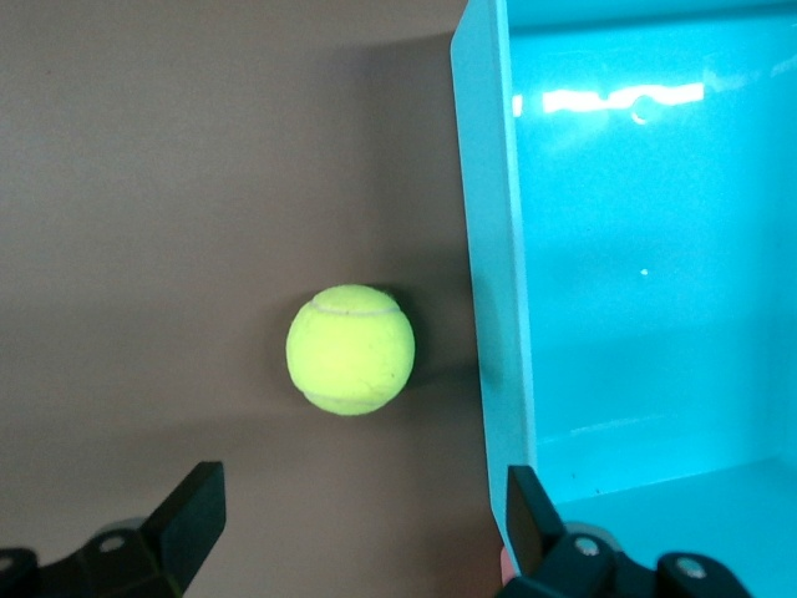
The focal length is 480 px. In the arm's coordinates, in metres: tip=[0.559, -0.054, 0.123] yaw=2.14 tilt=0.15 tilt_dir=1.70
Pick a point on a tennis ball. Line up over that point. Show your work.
Tennis ball: at (350, 345)
Spot straight below the gripper: (358, 400)
Offset right in the image ≈ -0.003 m
Offset up in the image ≈ 0.027 m
Image right, in the arm's axes = (cos(yaw), sin(yaw)) = (cos(2.14), sin(2.14)) = (-0.539, 0.842)
Image up, in the arm's axes = (-sin(yaw), cos(yaw)) = (-0.842, -0.539)
Move = offset right × image right + offset up × image up = -0.003 × (-0.539, 0.842) + 0.027 × (-0.842, -0.539) = (-0.021, -0.017) m
New position = tip + move = (0.559, -0.054) + (-0.021, -0.017) = (0.538, -0.071) m
Length of the move = √((-0.021)² + (-0.017)²) = 0.027 m
Lined up to begin with (within 0.02 m)? 0.027 ≥ 0.02, so no
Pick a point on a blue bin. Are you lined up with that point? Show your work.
Blue bin: at (629, 127)
Spot straight below the gripper: (358, 400)
Offset right in the image ≈ 0.164 m
Offset up in the image ≈ 0.136 m
Image right, in the arm's axes = (cos(yaw), sin(yaw)) = (cos(2.14), sin(2.14)) = (-0.539, 0.842)
Image up, in the arm's axes = (-sin(yaw), cos(yaw)) = (-0.842, -0.539)
Move = offset right × image right + offset up × image up = 0.164 × (-0.539, 0.842) + 0.136 × (-0.842, -0.539) = (-0.203, 0.065) m
New position = tip + move = (0.559, -0.054) + (-0.203, 0.065) = (0.356, 0.011) m
Length of the move = √((-0.203)² + 0.065²) = 0.213 m
Lined up (within 0.02 m)? 0.213 ≥ 0.02, so no
